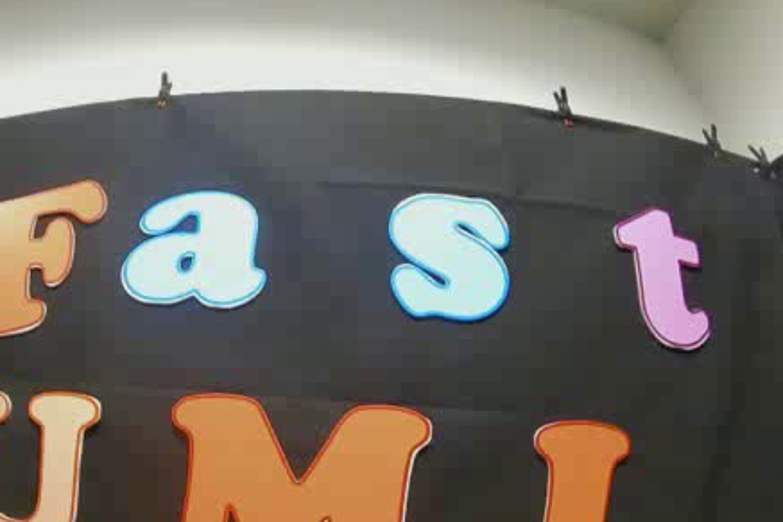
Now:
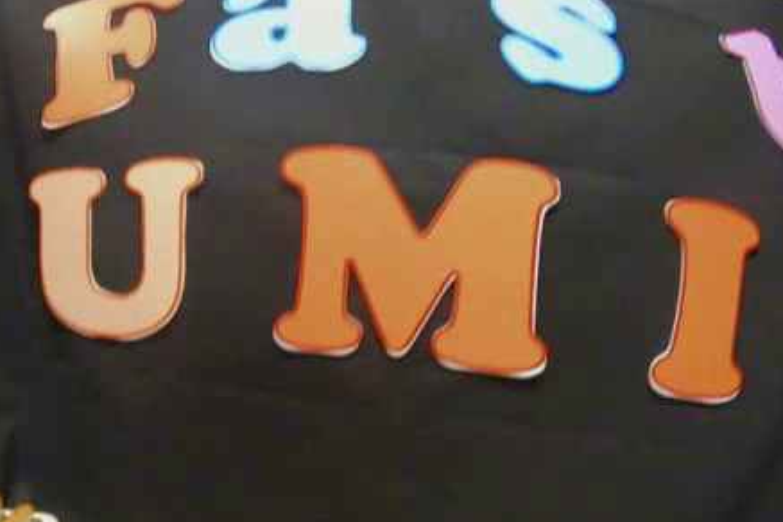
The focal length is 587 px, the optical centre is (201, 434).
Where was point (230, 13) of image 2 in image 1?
[144, 234]
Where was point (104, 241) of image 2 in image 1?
[5, 467]
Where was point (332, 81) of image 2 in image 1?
[229, 319]
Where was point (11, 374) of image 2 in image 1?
out of view
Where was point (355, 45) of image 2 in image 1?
[254, 281]
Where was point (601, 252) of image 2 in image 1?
[469, 484]
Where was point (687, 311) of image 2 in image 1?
out of view
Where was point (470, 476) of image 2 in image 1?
out of view
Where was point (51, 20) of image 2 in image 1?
out of view
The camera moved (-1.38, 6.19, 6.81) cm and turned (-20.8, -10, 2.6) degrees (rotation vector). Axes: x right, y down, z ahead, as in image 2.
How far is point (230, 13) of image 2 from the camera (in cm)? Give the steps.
In image 1: (144, 234)
Lens distortion: too large to triangulate
Depth by eye ≈ 66.6 cm
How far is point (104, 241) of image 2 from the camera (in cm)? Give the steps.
In image 1: (5, 467)
Lens distortion: too large to triangulate
Depth by eye ≈ 86.0 cm
